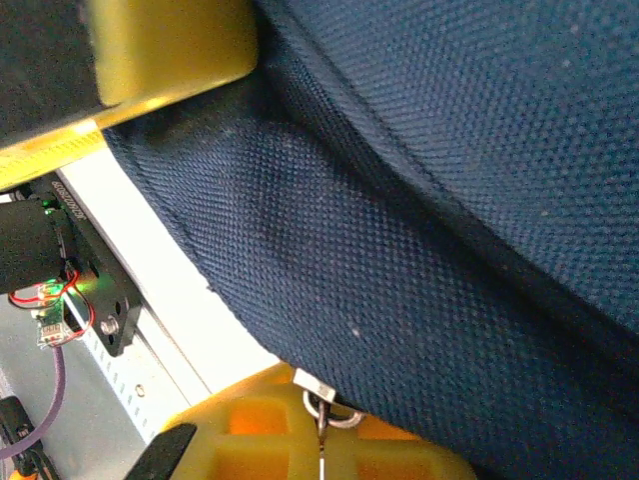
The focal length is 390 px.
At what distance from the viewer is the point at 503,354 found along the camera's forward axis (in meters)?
0.052

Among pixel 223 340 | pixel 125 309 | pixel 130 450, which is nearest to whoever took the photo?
pixel 223 340

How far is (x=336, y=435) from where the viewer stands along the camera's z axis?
0.201 ft

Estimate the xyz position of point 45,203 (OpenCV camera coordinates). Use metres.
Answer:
(-0.198, -0.025, 0.283)

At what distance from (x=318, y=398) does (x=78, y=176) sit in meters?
0.272

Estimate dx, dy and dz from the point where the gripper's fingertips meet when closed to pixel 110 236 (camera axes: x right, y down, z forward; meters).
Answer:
(-0.141, -0.035, 0.169)

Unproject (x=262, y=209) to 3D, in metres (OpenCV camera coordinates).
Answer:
(-0.009, -0.005, 0.063)

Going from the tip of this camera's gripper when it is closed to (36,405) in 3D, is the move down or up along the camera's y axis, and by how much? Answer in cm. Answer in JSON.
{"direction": "down", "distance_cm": 18.4}

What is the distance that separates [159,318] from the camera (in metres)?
0.245

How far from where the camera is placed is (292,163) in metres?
0.065

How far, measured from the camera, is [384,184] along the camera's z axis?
6.1 centimetres

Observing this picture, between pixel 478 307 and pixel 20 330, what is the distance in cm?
57.6

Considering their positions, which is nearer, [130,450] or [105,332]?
[105,332]

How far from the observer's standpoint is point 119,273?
0.258m

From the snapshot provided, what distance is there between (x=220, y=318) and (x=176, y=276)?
40 mm

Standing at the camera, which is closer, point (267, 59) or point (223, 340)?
point (267, 59)

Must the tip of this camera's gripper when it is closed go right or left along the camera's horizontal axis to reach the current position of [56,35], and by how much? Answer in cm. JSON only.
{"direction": "left", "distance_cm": 3.2}

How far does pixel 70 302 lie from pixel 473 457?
0.332 meters

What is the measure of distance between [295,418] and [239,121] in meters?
0.053

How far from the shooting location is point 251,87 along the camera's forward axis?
0.232 ft

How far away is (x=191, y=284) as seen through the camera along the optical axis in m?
0.212

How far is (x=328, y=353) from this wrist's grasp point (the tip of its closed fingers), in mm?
41

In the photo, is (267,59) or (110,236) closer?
(267,59)

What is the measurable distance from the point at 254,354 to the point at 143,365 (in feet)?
0.413

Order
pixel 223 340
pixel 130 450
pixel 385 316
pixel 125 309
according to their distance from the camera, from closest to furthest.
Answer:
1. pixel 385 316
2. pixel 223 340
3. pixel 125 309
4. pixel 130 450

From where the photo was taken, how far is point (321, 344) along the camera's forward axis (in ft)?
0.189

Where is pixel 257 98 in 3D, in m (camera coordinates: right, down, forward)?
(-0.011, -0.025, 0.070)
